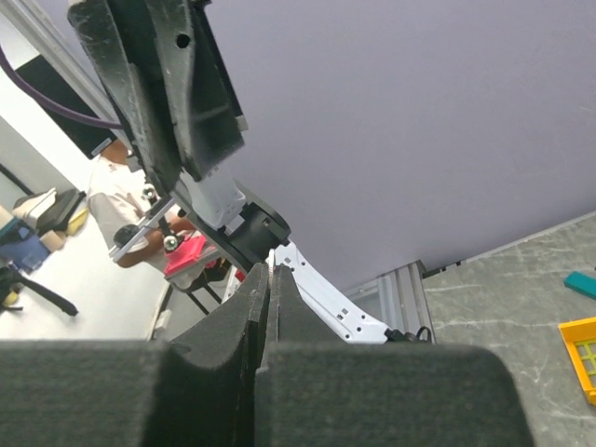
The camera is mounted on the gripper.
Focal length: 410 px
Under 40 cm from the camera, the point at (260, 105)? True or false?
False
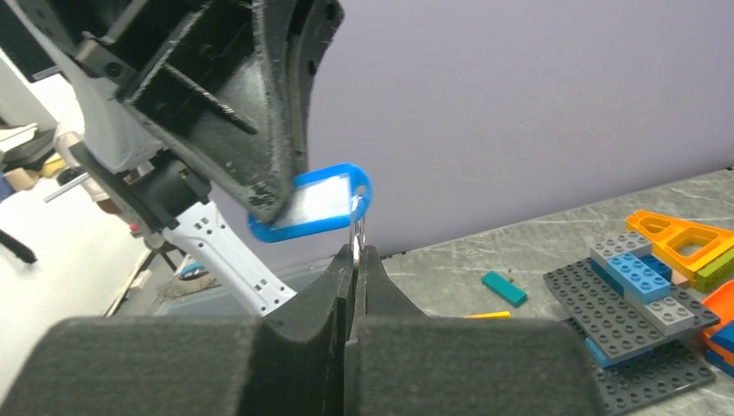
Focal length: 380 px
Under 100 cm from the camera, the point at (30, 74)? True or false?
True
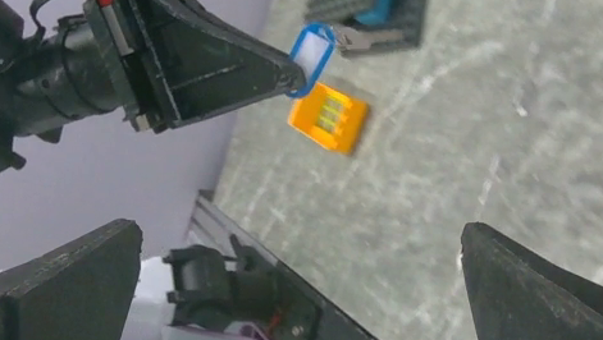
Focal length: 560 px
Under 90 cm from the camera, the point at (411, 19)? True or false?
True
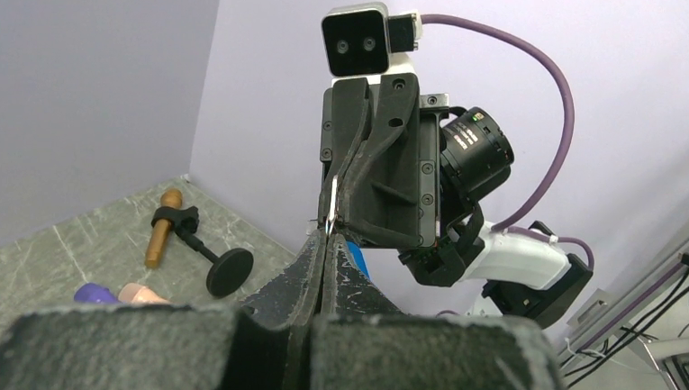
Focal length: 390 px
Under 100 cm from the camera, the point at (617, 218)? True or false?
True
